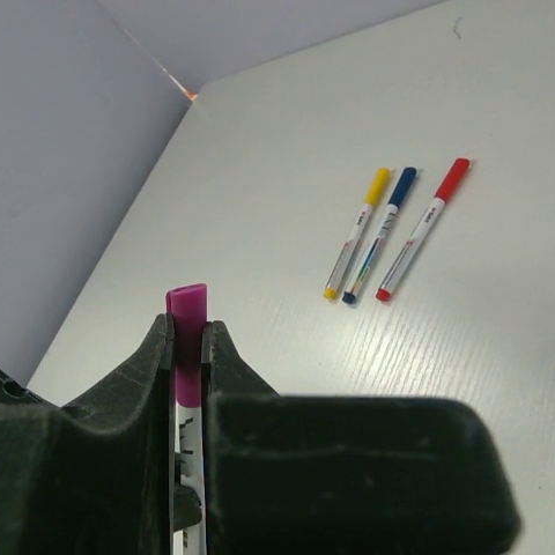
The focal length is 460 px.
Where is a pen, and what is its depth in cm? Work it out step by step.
Pixel: (453, 178)
Endpoints: (380, 300), (465, 158)
Apparent size = √((465 − 380)² + (300 − 158)²) = 165 px
Physical size ≈ 14.2 cm
Depth = focal length × physical size ÷ apparent size = 460 × 14.2 ÷ 165 = 39.6 cm
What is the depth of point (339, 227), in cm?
44.9
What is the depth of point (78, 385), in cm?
61.3
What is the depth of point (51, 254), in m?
0.77
